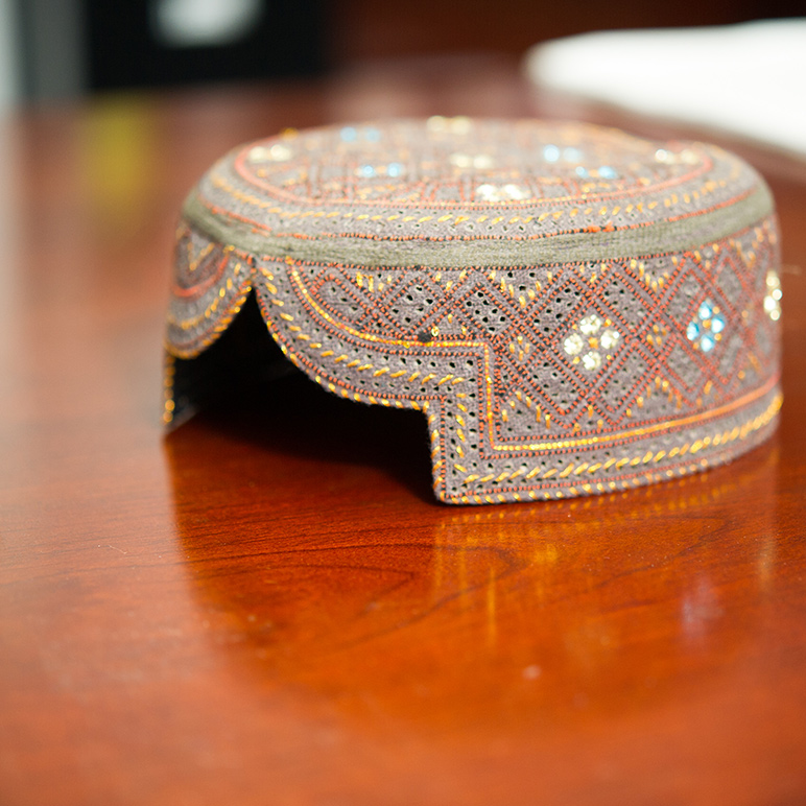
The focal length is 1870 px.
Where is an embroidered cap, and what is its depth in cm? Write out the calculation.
Position in the image: (499, 292)
Opposite edges: (178, 238), (775, 338)
Apparent span = √((775 - 178)² + (338 - 238)²) = 605 px
Real span ≈ 17.5 cm
Depth = focal length × real span / apparent span = 1870 × 17.5 / 605 = 54.1 cm
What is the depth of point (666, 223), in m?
0.537
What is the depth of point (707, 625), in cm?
49.1
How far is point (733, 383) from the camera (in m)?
0.563
